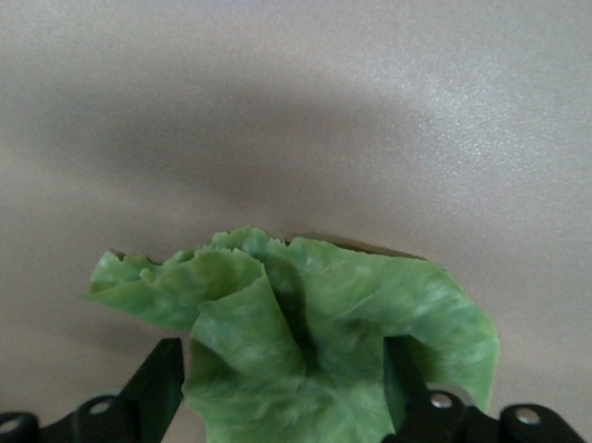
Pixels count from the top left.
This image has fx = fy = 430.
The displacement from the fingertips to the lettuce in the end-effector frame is 0 cm to the right, 2 cm up and 2 cm back.
